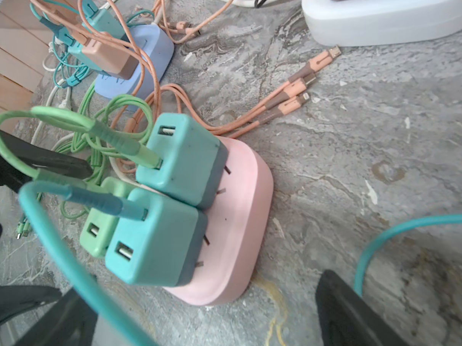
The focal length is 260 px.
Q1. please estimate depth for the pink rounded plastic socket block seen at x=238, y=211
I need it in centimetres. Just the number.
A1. 14.7

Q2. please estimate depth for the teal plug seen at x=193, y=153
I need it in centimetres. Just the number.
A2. 13.8

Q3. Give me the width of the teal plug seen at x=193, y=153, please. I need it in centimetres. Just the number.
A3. 4.9

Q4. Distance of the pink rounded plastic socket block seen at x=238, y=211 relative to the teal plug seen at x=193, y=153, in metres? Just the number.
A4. 0.042

